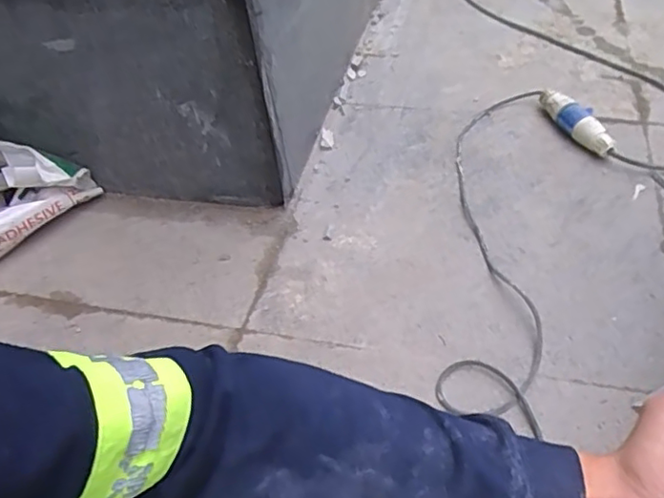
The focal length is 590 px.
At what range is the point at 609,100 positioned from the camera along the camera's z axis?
118.3cm

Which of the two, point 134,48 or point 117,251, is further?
point 117,251

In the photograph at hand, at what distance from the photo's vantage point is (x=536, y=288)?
0.865 meters

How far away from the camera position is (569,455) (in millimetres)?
332

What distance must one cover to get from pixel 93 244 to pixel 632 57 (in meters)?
1.179

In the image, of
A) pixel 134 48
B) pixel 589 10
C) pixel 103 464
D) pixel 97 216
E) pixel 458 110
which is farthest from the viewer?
pixel 589 10

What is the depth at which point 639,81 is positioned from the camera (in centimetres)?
123.3

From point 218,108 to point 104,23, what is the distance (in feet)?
0.645

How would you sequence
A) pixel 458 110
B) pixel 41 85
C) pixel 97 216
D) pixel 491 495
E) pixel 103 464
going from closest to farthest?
pixel 103 464 < pixel 491 495 < pixel 41 85 < pixel 97 216 < pixel 458 110

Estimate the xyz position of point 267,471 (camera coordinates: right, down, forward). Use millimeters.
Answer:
(-32, 111, 295)

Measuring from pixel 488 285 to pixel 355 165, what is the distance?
1.188ft

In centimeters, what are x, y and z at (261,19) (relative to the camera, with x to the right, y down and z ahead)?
(-9.9, -32.4, 83.3)

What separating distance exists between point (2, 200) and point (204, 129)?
1.332ft

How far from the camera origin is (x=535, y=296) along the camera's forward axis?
85.1cm

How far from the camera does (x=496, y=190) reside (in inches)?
39.97

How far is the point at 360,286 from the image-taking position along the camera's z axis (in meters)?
0.896

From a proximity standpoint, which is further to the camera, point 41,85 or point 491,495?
point 41,85

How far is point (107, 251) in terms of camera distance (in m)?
1.002

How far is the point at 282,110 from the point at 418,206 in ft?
0.920

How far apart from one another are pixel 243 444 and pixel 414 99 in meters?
1.043

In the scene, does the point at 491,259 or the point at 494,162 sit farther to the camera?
the point at 494,162

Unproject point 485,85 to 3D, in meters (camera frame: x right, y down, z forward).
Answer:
(0.324, -0.347, 1.250)

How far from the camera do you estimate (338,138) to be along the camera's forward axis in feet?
3.787
